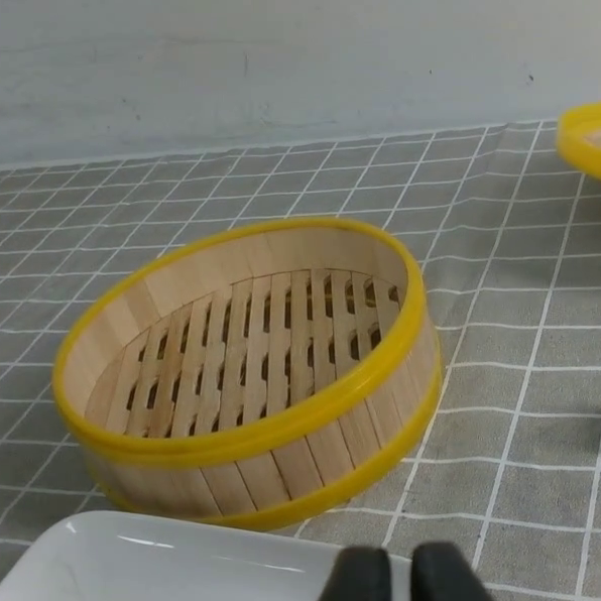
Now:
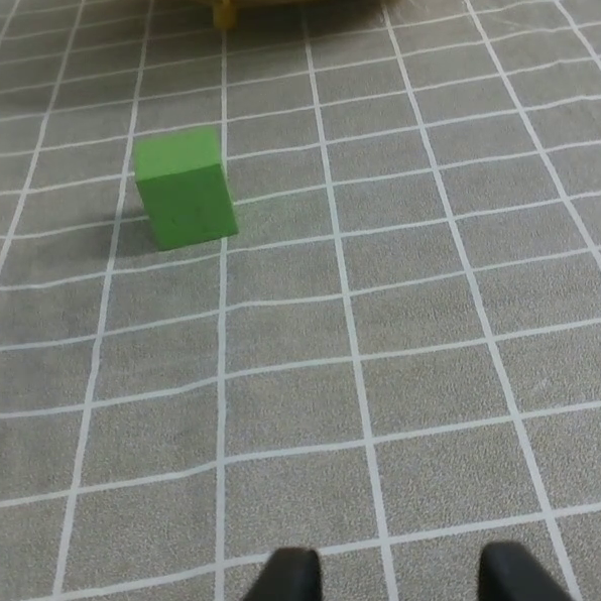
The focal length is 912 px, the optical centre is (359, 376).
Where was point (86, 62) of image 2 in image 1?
[585, 238]
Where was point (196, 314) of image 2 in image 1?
out of view
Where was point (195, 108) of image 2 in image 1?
out of view
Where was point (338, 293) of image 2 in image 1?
out of view
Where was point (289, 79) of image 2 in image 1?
out of view
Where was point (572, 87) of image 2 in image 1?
out of view
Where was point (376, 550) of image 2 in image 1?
out of view
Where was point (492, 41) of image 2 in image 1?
out of view
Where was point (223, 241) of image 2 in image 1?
out of view
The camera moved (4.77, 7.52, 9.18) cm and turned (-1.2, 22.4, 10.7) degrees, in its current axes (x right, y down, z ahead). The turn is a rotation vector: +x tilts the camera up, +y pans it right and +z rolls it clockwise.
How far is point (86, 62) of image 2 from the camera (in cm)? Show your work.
Same point in image 1: (585, 238)
Lens distortion: small
Corrected for the turn = (585, 238) rotated by (1.2, -22.4, -10.7) degrees = (194, 214)
Shift in y = 214 − 62 = 152 px
Pixels from centre = 214 − 376 = -162 px
Depth = (focal length × move down − pixels from centre × move ahead) / shift = (912 × 7.52 − (-162) × 9.18) / 152 = (6858.24 − (-1487.16)) / 152 = 8345.4 / 152 = 54.9 cm
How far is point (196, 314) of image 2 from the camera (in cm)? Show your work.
Same point in image 1: out of view, so can't triangulate
Depth ≈ 36.2 cm
